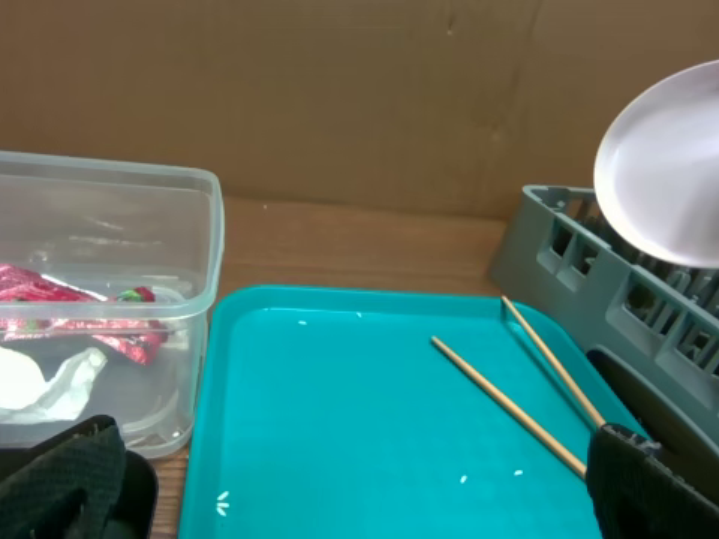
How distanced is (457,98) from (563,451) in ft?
1.372

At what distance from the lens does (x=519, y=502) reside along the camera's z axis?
28.4 cm

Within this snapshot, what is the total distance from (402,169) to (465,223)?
11.4 cm

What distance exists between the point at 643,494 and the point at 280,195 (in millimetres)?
565

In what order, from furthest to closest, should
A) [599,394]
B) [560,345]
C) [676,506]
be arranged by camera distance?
[560,345], [599,394], [676,506]

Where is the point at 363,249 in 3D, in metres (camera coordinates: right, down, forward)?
(0.004, -0.022, 0.535)

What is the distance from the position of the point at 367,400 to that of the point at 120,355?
6.35 inches

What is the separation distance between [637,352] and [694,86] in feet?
0.800

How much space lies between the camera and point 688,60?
60.6cm

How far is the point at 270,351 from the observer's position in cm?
35.9

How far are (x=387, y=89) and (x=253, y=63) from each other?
0.152 metres

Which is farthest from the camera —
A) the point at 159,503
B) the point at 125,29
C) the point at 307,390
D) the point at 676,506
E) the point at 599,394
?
the point at 125,29

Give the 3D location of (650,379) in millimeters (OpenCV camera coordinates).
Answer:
(214, 81, 354)

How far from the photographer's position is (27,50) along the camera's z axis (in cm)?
48.6

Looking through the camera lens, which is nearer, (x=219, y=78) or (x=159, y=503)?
(x=159, y=503)

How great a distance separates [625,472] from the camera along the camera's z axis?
83 millimetres

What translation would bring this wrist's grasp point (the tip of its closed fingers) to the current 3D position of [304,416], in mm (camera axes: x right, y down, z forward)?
(-34, 60, 216)

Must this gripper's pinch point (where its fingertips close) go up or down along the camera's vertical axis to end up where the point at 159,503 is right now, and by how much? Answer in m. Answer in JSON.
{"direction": "down", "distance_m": 0.086}

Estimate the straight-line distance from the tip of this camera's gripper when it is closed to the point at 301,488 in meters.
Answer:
0.196

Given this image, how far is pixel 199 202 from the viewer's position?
0.363 m

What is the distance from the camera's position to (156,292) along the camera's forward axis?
1.270 feet

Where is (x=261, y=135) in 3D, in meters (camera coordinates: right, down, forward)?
(-0.114, -0.156, 0.566)

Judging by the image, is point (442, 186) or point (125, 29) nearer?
point (125, 29)

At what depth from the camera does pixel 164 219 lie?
37.1 centimetres

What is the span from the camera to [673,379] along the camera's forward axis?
340 millimetres

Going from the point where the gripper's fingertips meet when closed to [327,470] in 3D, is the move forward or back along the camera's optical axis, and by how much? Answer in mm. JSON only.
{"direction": "forward", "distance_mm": 185}

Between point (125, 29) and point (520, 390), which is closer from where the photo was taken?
point (520, 390)
